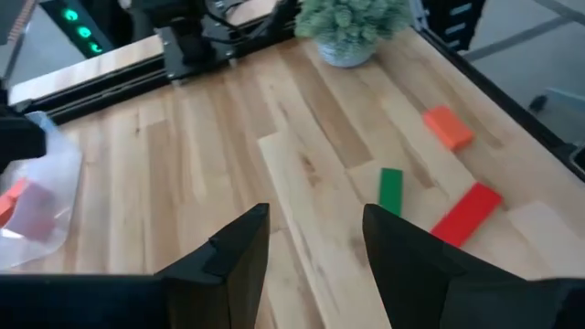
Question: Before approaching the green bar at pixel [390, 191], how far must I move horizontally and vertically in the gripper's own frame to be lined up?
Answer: 10cm right, 8cm down

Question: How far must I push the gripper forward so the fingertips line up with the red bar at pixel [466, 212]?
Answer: Approximately 17cm

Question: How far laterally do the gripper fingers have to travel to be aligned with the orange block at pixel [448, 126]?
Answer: 18cm right

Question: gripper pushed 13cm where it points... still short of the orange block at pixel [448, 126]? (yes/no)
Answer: Yes

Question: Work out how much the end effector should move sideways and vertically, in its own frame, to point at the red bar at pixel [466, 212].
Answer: 17cm right, 9cm down

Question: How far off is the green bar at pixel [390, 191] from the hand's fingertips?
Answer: Approximately 24cm

